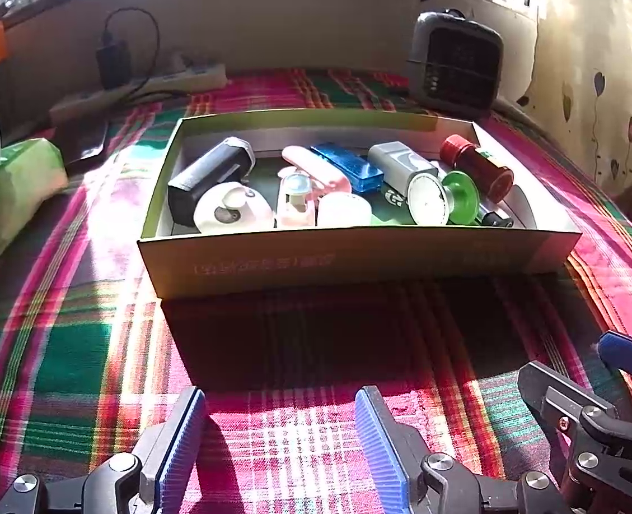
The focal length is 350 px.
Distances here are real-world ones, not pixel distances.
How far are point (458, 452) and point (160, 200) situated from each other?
177 millimetres

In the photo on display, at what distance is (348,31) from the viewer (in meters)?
0.480

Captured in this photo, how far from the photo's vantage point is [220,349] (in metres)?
0.134

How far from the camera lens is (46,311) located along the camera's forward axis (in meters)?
0.138

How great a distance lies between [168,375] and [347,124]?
0.713 ft

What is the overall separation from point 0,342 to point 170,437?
13.3 centimetres

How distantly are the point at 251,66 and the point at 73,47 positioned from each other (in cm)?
30.3

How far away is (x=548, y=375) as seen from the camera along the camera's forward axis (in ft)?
0.360

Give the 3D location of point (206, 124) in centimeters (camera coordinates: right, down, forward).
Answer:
(-7.8, -10.1, 23.4)

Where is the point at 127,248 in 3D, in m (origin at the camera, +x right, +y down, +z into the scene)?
(-0.106, -0.008, 0.174)

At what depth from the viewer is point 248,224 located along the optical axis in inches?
6.45

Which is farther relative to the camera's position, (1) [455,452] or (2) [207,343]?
(2) [207,343]

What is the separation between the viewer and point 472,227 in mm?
148

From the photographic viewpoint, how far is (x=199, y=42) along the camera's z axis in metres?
0.447

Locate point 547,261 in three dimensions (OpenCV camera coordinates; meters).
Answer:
(0.142, -0.003, 0.177)

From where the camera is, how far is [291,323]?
146 millimetres

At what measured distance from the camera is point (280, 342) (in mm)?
139

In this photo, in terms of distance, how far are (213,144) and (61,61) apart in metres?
0.438

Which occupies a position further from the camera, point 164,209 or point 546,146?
point 546,146

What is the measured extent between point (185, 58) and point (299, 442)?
1.715 feet

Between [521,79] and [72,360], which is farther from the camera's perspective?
[521,79]

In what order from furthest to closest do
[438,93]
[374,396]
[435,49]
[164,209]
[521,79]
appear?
[521,79], [438,93], [435,49], [164,209], [374,396]

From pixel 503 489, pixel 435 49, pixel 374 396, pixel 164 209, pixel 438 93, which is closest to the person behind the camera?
pixel 503 489
